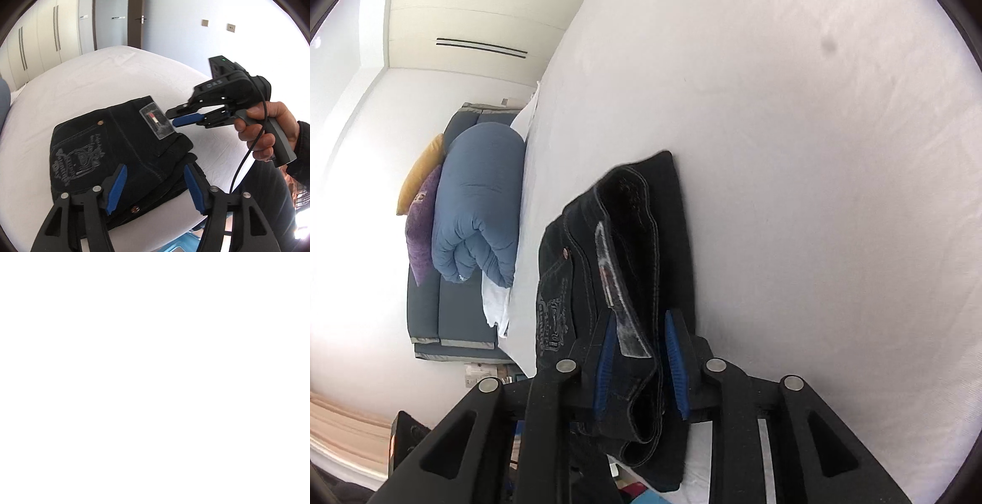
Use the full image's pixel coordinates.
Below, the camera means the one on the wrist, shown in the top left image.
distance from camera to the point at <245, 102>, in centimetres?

12.8 centimetres

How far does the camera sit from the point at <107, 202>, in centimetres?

6.3 centimetres

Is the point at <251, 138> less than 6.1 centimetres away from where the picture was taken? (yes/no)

No

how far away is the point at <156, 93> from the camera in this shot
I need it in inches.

12.5 inches

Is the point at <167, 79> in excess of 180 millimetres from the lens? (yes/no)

Yes

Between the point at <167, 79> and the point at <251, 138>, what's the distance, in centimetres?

33.5 centimetres

